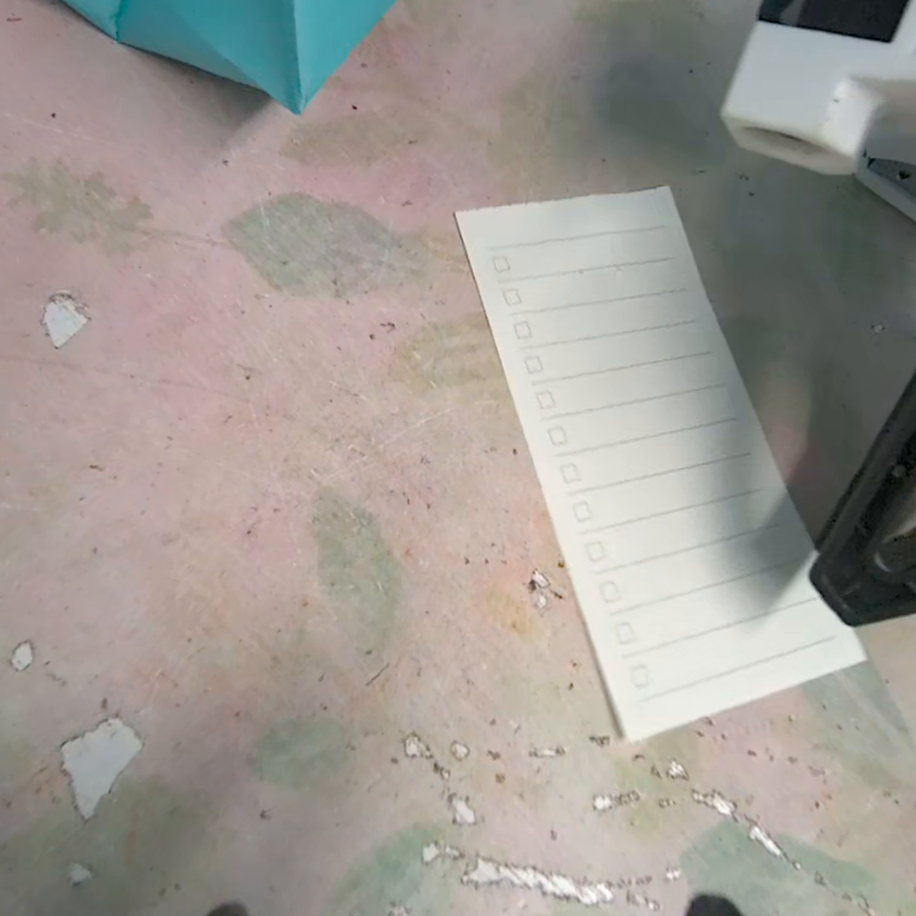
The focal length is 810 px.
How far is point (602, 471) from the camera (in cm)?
20.9
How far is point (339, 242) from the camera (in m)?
0.213
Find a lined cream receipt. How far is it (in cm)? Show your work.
Position in the image: (682, 536)
Edges: (568, 200), (745, 701)
Span in pixels = √((745 − 568)² + (701 − 200)²) = 531 px
Real span ≈ 13.8 cm
Depth = focal length × real span / span in pixels = 810 × 13.8 / 531 = 21.1 cm
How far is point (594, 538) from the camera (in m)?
0.201
